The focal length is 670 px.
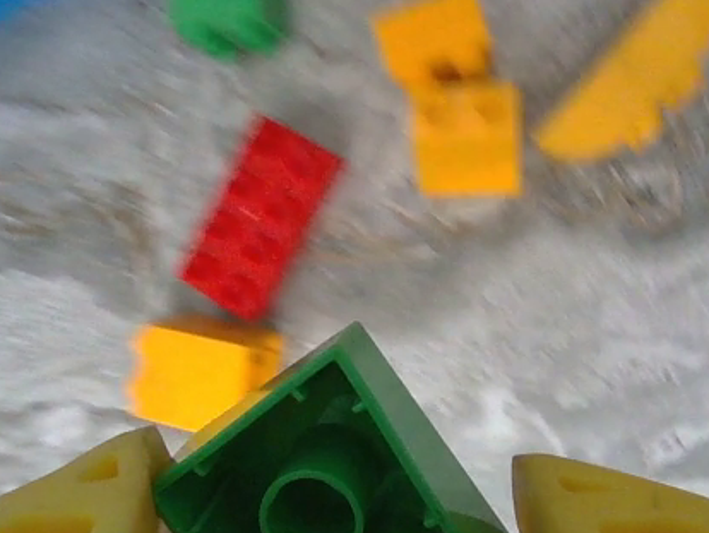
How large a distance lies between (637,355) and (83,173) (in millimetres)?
213

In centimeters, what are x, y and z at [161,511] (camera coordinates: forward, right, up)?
(8.0, -2.3, -2.9)

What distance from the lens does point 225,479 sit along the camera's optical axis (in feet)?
0.31

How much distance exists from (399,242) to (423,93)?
55 mm

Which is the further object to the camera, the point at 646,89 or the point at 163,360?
the point at 163,360

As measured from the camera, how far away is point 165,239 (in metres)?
0.25

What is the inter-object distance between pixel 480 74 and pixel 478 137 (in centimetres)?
2.4

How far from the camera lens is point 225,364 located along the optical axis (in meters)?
0.22

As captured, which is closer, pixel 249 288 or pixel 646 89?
pixel 646 89

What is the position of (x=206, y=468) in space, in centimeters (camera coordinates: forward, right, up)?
(8.6, -1.9, -2.5)

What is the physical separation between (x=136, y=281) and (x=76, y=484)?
0.19 meters

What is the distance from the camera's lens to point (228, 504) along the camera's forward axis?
0.308ft

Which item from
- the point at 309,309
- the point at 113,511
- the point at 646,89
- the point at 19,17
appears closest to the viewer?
the point at 113,511

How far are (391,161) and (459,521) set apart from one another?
164 millimetres

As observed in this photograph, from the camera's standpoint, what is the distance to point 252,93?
9.51 inches

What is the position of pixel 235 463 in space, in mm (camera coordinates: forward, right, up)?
(98, -17, -28)

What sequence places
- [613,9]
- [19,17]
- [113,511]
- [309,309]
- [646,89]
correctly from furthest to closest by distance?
[19,17] > [309,309] > [613,9] > [646,89] > [113,511]

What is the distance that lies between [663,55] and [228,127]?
14.7 centimetres

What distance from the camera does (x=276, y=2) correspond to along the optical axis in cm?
22.4

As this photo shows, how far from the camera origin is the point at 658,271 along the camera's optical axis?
0.21m

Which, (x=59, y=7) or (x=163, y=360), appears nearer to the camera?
(x=163, y=360)

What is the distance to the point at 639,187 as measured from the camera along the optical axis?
0.694ft

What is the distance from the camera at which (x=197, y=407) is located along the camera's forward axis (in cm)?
21.9
